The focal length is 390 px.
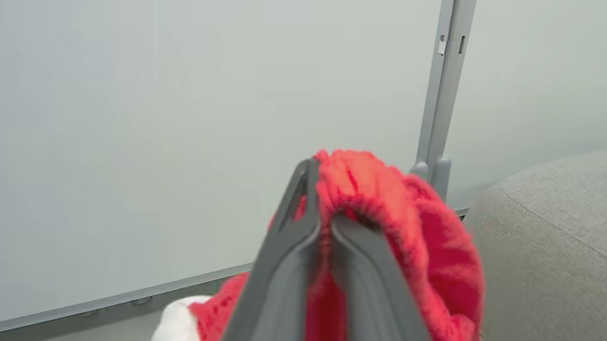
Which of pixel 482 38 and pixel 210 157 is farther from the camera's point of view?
pixel 482 38

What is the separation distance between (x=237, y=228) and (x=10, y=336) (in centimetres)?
42.9

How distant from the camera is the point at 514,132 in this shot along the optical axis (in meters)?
0.90

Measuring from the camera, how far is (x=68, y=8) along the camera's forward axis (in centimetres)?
46.3

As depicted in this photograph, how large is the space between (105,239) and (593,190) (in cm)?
70.4

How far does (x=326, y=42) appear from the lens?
24.25 inches

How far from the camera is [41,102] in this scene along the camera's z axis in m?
0.50

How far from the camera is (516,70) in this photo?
31.87 inches

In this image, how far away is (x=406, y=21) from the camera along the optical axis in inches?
25.81

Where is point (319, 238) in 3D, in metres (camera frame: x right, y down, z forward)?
(0.004, 0.014, 0.082)

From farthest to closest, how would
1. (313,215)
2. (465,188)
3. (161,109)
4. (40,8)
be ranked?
(465,188) > (161,109) > (40,8) > (313,215)

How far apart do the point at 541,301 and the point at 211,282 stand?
1.821 ft

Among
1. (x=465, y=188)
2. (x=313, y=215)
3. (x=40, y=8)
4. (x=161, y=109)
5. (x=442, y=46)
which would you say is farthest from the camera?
(x=465, y=188)

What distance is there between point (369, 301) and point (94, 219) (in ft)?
2.04

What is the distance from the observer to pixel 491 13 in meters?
0.72

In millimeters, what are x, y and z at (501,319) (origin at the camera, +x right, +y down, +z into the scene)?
(269, 203, 530)

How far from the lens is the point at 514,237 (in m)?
0.51

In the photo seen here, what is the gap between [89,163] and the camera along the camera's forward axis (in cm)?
55.6

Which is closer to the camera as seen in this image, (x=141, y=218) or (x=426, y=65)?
(x=141, y=218)

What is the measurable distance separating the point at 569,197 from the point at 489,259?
130mm

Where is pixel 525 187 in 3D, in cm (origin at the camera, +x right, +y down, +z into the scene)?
(31.3, 2.4, 54.4)

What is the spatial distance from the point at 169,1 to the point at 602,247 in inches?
23.80

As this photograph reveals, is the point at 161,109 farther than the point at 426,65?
No
